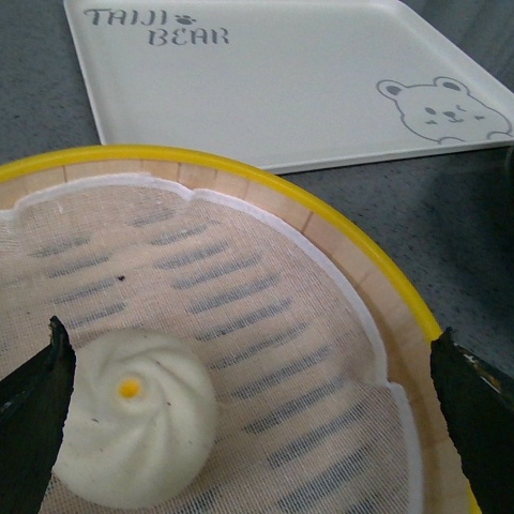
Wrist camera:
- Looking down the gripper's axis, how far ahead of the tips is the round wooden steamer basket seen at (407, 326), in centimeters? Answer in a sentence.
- The gripper's remaining advance to be level with the round wooden steamer basket seen at (407, 326) is 5 centimeters.
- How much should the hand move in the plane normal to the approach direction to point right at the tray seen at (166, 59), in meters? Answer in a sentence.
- Aligning the claw with the tray seen at (166, 59) in the gripper frame takes 0.05 meters left and 0.04 meters up.
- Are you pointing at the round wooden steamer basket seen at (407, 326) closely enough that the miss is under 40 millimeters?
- No.
